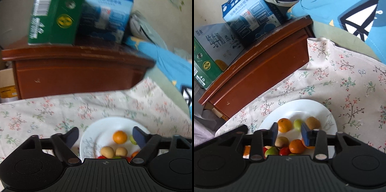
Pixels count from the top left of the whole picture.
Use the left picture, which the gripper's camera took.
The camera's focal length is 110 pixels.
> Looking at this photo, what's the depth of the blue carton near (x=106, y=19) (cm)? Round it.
40
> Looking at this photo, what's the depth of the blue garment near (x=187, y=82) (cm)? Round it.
28
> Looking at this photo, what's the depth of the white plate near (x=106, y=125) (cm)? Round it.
28
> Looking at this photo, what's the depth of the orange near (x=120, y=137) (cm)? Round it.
25
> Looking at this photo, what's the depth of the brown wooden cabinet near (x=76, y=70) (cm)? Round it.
29
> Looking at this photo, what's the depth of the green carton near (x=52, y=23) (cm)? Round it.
17
